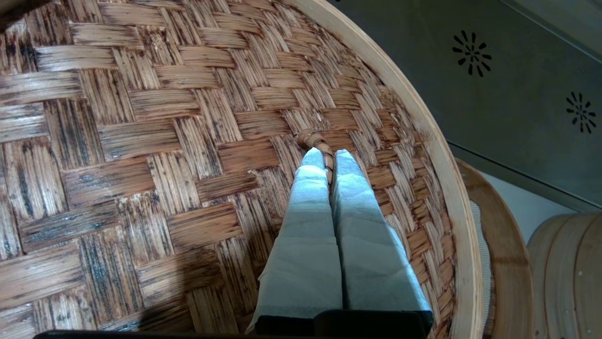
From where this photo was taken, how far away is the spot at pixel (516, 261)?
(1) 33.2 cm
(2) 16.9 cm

1

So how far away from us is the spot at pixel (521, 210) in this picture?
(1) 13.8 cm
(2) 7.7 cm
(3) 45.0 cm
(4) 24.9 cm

3

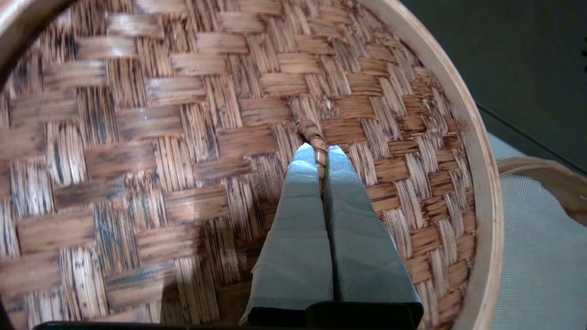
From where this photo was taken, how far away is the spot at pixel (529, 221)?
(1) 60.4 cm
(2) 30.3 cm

2

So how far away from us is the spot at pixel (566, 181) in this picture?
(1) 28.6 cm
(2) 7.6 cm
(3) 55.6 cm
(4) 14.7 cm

1

